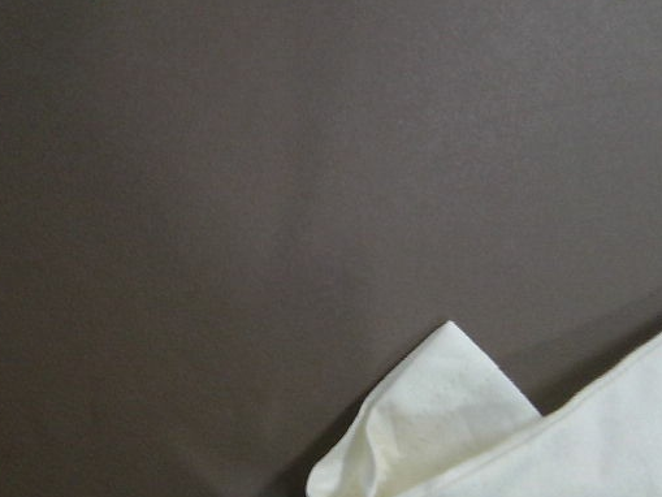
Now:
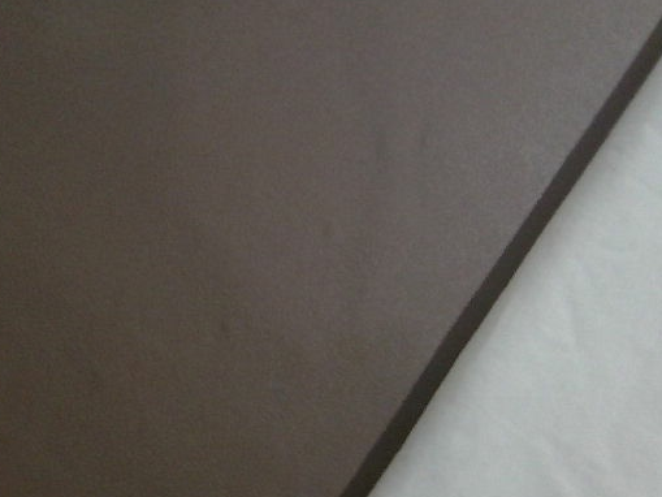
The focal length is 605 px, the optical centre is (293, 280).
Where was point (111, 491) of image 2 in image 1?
out of view
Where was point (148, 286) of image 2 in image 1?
out of view
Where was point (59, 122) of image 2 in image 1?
out of view
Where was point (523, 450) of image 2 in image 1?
out of view
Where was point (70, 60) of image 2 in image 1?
out of view
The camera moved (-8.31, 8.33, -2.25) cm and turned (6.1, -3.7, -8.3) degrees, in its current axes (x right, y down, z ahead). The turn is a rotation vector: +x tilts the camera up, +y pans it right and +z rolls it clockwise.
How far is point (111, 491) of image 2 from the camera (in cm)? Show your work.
In image 1: out of view, so can't triangulate
Depth by eye: about 15.2 cm
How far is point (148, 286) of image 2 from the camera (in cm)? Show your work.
In image 1: out of view, so can't triangulate
Depth by eye: about 15.8 cm
